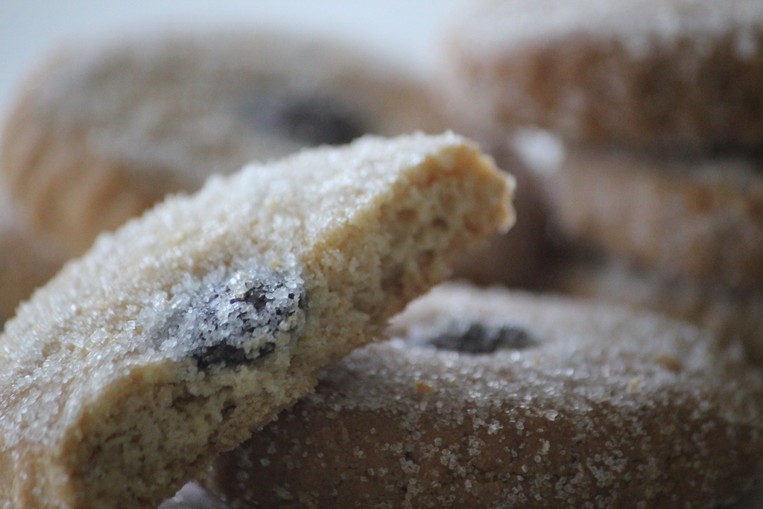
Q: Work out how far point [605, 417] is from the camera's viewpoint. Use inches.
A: The estimated depth of point [605, 417] from the camera is 4.0 in.
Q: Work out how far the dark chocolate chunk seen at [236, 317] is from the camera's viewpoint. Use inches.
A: The estimated depth of the dark chocolate chunk seen at [236, 317] from the camera is 3.8 in.
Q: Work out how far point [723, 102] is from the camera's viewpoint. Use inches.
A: The estimated depth of point [723, 102] from the camera is 4.9 in.
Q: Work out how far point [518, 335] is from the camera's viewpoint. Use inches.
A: The estimated depth of point [518, 335] from the camera is 4.6 in.
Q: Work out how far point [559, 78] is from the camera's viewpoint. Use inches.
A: The estimated depth of point [559, 78] from the camera is 5.1 in.
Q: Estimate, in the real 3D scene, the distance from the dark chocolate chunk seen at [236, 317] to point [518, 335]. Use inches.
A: Measured point to point, the dark chocolate chunk seen at [236, 317] and point [518, 335] are 1.3 in apart.
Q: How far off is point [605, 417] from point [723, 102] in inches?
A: The real-world distance between point [723, 102] and point [605, 417] is approximately 1.7 in.
